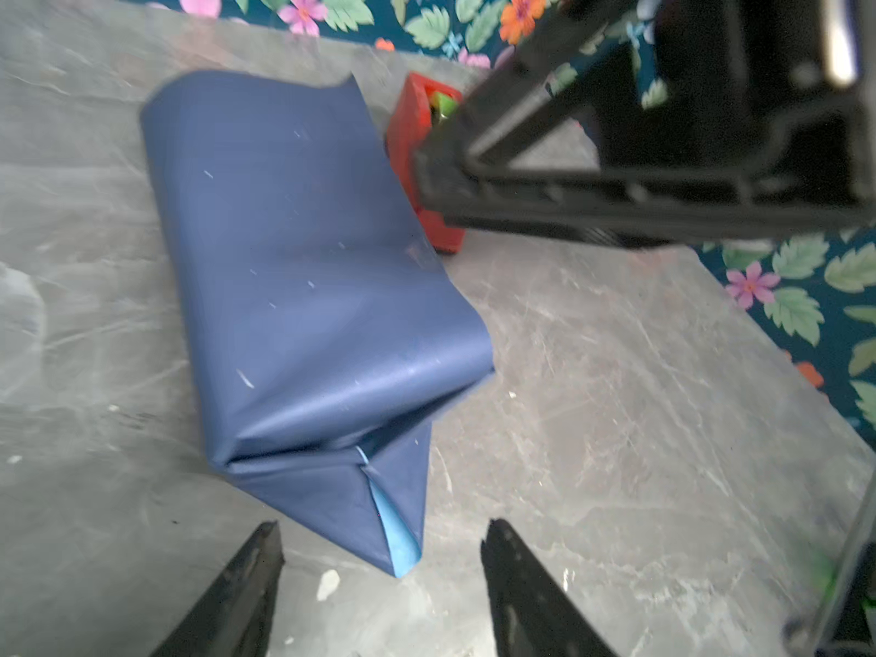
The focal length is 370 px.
If I want the fingers aimed exactly at the slate-blue paper near 340,343, how do I shift them without going forward in m? A rough figure will do. 0.02 m to the left; 0.01 m up
How far must the end effector move forward until its tips are level with the slate-blue paper near 340,343 in m? A rough figure will do. About 0.08 m
